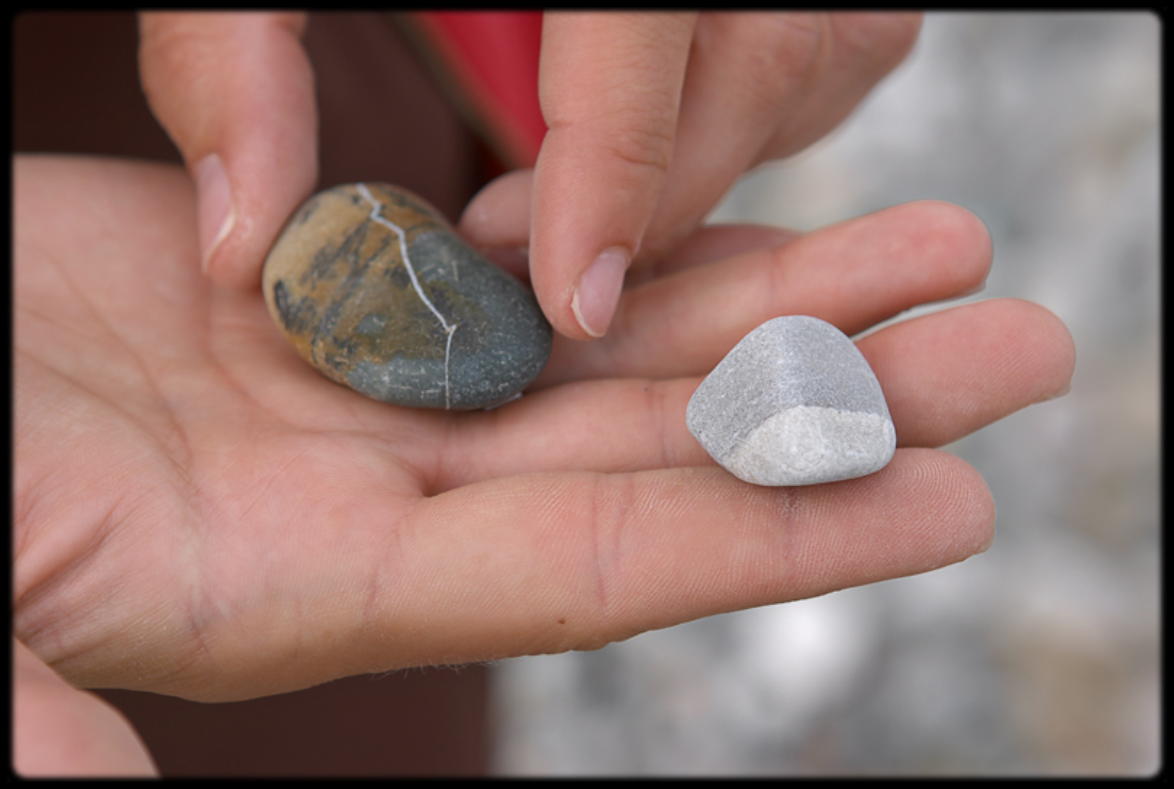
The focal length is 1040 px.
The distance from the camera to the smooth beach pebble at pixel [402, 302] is 17.3 cm.
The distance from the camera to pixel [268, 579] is 14.9 cm.
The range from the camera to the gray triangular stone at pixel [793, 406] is 14.6 cm.
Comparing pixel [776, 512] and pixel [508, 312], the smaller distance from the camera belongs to pixel [776, 512].
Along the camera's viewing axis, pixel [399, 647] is 15.2 cm out.
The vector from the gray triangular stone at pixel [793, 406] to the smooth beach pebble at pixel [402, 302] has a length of 6.7 cm.
